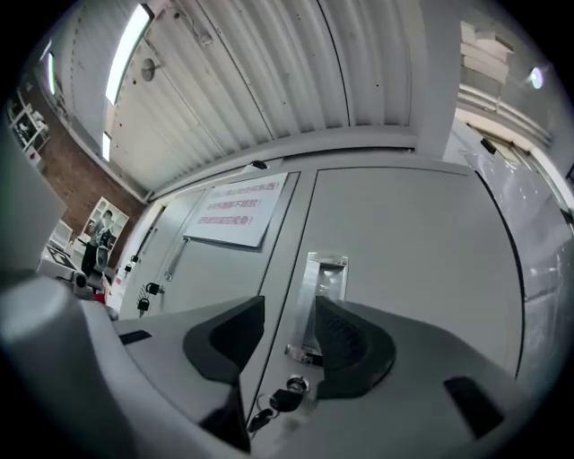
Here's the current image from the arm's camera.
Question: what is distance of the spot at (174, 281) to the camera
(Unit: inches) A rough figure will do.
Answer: about 8 in

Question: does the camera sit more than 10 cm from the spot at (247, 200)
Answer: yes

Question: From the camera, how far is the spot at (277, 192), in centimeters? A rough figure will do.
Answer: about 21 cm

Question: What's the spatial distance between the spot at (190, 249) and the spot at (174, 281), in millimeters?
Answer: about 69 mm

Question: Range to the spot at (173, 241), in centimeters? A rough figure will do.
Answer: about 27 cm

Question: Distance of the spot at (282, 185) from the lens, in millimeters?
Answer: about 221 mm

